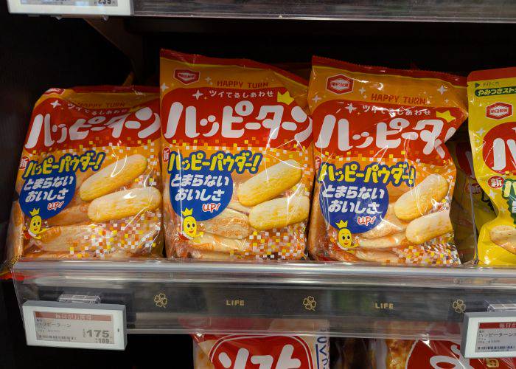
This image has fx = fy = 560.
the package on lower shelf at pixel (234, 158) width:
15.8 centimeters
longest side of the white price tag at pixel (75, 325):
9.0 centimeters
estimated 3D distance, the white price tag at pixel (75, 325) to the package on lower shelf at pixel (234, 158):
22.5 centimeters
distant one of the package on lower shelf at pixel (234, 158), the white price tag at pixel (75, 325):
The package on lower shelf
